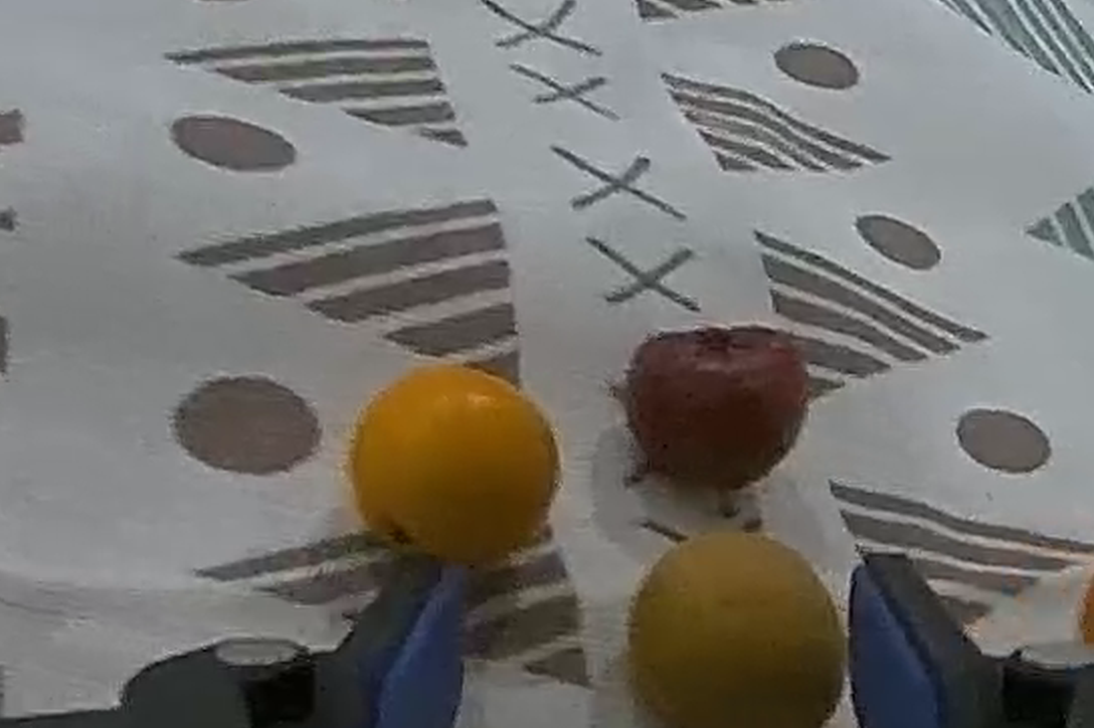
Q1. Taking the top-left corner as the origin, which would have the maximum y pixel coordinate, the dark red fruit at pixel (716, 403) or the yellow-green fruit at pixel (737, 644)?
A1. the yellow-green fruit

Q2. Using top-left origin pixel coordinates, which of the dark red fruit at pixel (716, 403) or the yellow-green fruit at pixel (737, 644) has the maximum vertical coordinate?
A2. the yellow-green fruit

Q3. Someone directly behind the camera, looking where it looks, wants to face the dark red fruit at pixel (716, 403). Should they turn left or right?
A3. right

